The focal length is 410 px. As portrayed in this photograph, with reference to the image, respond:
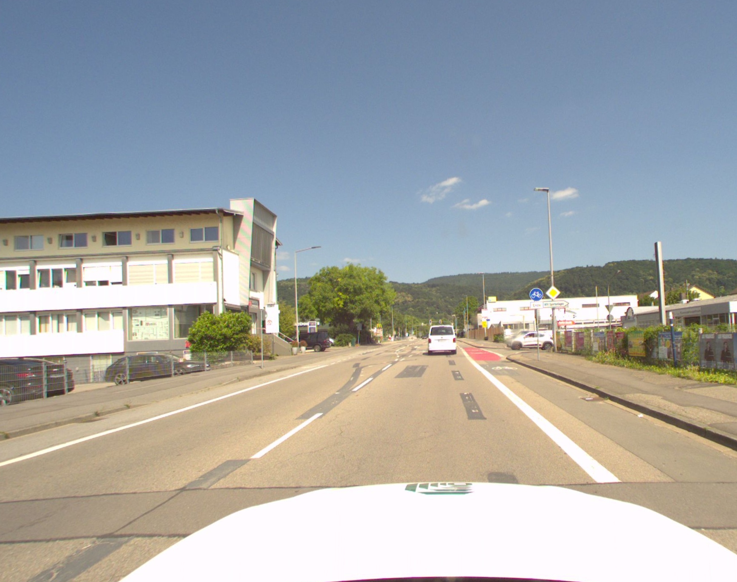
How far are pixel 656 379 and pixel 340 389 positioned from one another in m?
8.43

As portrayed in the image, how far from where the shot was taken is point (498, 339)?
43406 mm

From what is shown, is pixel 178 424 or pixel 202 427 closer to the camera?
pixel 202 427

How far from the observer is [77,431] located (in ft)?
29.7

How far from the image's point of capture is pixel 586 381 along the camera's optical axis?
10.0m

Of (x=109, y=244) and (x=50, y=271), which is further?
(x=109, y=244)

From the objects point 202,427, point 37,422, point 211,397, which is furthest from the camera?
point 211,397

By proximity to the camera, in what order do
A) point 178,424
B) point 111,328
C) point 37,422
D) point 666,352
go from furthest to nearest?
point 111,328 > point 666,352 > point 37,422 > point 178,424

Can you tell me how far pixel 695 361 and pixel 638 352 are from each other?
3.07 metres

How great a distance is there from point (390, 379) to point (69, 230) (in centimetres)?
3412

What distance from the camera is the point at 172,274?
110ft

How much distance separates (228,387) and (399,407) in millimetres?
9416

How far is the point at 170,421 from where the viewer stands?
9.19m

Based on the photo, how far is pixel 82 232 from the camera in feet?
121

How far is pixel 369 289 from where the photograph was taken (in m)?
55.8

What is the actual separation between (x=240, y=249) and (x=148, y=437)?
3020 cm

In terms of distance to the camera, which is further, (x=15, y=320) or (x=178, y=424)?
(x=15, y=320)

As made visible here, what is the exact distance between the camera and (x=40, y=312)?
115 feet

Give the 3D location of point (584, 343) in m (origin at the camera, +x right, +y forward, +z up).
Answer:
(10.02, 17.57, -2.37)

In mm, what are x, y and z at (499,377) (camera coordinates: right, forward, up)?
(4408, 12965, -2823)

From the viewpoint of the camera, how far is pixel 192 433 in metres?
7.44

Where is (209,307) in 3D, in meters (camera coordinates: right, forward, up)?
(-13.27, 38.16, -1.59)

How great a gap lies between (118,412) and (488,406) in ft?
31.0
